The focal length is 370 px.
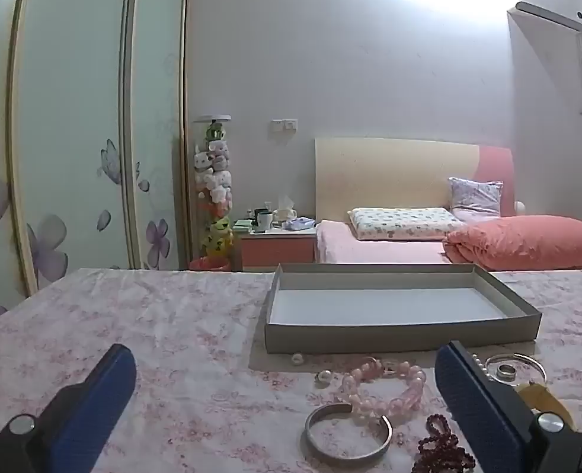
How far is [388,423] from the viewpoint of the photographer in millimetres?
253

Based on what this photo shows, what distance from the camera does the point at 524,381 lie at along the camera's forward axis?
0.288 m

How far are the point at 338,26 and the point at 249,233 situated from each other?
156.6 centimetres

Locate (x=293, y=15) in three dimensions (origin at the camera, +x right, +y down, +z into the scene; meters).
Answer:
(0.018, -1.551, 2.226)

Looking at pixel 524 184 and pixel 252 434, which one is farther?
pixel 524 184

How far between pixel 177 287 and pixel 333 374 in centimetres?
32.8

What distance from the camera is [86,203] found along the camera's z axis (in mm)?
1260

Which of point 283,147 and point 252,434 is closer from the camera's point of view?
point 252,434

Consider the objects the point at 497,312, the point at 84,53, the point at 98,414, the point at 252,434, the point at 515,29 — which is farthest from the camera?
the point at 515,29

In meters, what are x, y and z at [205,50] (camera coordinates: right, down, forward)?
(-0.598, -1.311, 2.282)

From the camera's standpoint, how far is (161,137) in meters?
2.005

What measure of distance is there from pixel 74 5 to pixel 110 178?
778 mm

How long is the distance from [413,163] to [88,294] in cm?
223.7

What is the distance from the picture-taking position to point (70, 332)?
0.392m

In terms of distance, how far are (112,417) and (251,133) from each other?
2446mm

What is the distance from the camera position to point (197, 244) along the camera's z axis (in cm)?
245.9

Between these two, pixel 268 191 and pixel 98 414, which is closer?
pixel 98 414

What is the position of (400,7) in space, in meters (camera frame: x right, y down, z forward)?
(0.795, -1.670, 2.187)

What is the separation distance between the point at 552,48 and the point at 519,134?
92.7cm

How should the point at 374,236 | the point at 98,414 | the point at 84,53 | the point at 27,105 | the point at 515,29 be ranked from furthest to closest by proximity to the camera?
the point at 515,29 > the point at 374,236 > the point at 84,53 > the point at 27,105 > the point at 98,414

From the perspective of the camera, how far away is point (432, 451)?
0.219m

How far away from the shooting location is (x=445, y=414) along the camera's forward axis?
0.858 feet

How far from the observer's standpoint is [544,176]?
7.859 feet
